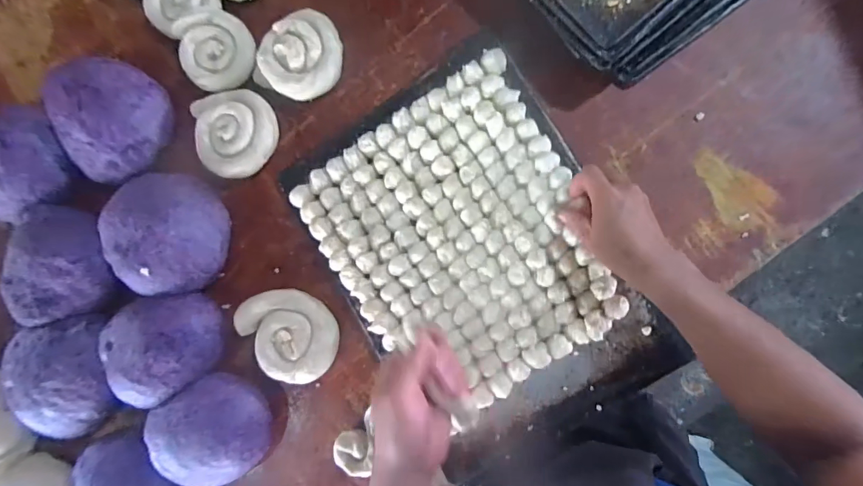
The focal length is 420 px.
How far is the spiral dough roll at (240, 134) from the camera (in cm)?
55.0
